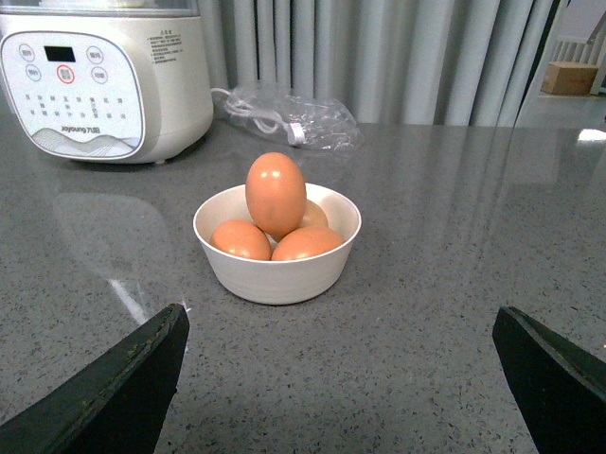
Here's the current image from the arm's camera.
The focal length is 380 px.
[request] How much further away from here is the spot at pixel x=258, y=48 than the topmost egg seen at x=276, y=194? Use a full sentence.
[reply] Along the optical axis, the spot at pixel x=258, y=48 is offset behind the topmost egg seen at x=276, y=194 by 37.6 cm.
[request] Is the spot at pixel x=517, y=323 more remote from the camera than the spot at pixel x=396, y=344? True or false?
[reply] False.
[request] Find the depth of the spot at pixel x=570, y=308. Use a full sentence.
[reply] The spot at pixel x=570, y=308 sits 25.8 cm from the camera.
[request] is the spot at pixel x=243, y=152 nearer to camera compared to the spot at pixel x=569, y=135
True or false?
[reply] True.
